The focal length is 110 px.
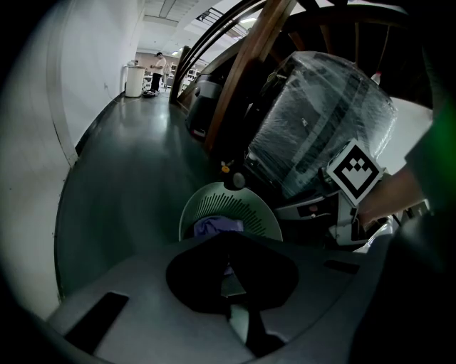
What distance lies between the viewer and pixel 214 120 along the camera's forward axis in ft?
2.927

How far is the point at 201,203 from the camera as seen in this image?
1.346ft

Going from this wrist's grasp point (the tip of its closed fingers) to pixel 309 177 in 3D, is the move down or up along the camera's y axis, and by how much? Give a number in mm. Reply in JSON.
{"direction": "up", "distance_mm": 69}

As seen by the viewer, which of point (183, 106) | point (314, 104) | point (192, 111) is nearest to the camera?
point (314, 104)

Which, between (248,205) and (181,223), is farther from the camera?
(248,205)

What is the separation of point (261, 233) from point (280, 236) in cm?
8.8

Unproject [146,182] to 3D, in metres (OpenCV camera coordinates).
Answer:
(-0.493, 0.012, 0.578)

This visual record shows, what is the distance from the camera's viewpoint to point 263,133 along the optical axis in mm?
586

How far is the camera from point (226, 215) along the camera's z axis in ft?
1.728

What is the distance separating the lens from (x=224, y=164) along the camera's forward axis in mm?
862

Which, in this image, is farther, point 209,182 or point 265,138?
point 209,182

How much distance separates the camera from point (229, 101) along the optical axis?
0.715 metres

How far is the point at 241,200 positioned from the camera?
45.9cm

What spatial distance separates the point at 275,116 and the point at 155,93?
3.239m

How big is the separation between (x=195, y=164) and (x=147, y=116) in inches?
46.84

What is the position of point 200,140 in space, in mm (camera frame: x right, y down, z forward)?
(-301, -458, 1167)

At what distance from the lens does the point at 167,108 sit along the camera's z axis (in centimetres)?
162.8

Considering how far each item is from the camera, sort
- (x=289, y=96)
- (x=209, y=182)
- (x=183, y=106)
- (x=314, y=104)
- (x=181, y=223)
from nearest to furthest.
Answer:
1. (x=181, y=223)
2. (x=314, y=104)
3. (x=289, y=96)
4. (x=209, y=182)
5. (x=183, y=106)

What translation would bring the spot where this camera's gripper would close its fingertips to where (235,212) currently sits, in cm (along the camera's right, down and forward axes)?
(3.6, 10.3, 39.3)

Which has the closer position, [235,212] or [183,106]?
[235,212]

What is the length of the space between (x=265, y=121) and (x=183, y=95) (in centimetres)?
200.2

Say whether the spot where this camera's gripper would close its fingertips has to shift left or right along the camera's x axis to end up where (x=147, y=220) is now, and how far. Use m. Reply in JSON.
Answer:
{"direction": "left", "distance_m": 0.394}

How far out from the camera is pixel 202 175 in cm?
80.4

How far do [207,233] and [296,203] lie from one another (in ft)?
1.424

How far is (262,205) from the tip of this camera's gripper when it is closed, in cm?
33.2

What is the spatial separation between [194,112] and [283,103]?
3.148 feet

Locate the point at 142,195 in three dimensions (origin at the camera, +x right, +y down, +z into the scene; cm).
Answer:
(-46.8, 8.7, 51.5)
